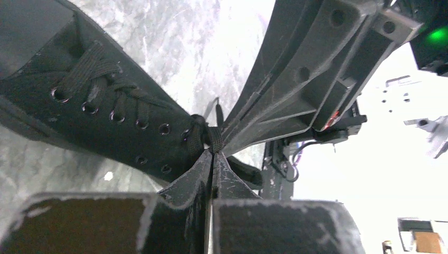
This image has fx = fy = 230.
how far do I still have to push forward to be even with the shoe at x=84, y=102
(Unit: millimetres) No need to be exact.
13
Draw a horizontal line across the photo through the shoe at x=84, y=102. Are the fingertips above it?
no
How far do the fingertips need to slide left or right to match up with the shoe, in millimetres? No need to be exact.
left by 74
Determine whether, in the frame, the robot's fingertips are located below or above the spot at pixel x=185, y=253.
above
